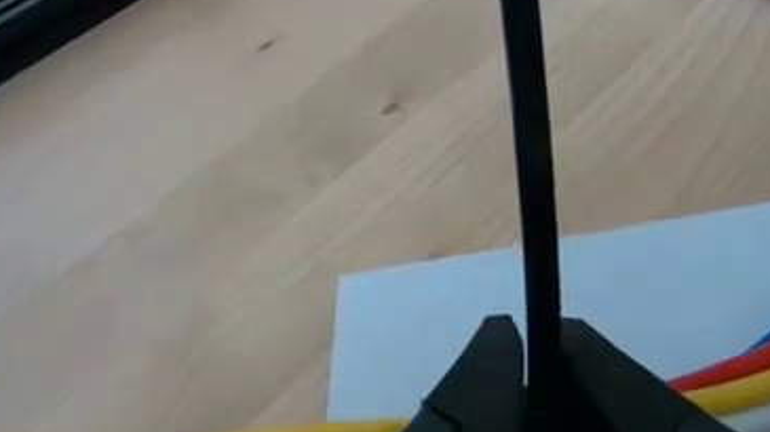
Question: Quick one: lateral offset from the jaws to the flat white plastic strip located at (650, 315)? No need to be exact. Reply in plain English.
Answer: Maybe 25mm to the right.

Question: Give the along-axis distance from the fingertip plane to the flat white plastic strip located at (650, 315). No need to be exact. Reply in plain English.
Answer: 35mm more.

